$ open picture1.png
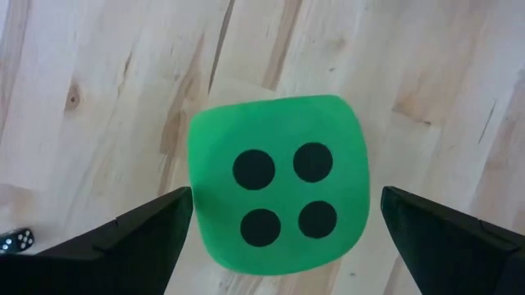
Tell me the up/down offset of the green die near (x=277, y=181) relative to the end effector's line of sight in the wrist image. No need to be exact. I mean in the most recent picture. 7 millimetres up.
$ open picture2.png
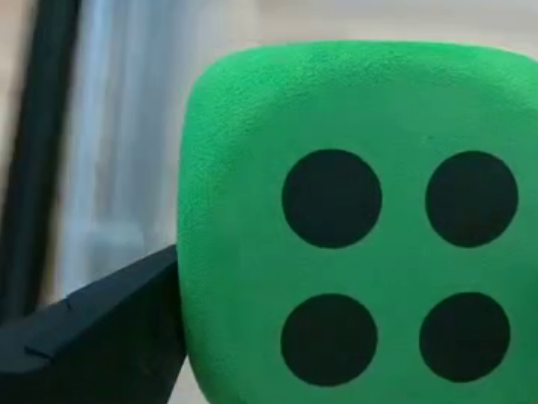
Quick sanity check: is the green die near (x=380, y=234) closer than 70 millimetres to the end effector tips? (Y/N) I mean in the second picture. Y.
